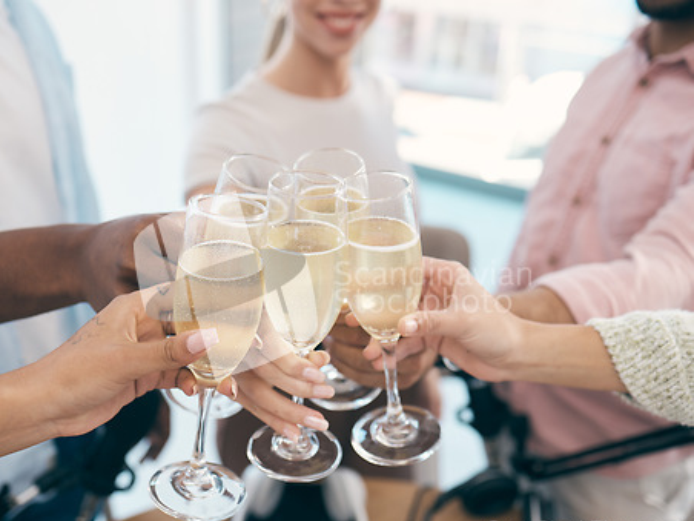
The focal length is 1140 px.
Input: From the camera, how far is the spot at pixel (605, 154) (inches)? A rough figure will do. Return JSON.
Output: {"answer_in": 68}
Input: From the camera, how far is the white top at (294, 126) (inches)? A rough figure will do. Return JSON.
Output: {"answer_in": 76}
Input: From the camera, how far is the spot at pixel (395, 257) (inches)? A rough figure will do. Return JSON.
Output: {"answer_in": 46}
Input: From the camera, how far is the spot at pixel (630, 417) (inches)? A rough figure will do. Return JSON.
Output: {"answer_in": 68}
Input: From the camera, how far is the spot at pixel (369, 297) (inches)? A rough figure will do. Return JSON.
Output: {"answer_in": 47}
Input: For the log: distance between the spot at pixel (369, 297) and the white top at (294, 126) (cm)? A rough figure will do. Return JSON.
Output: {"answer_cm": 78}
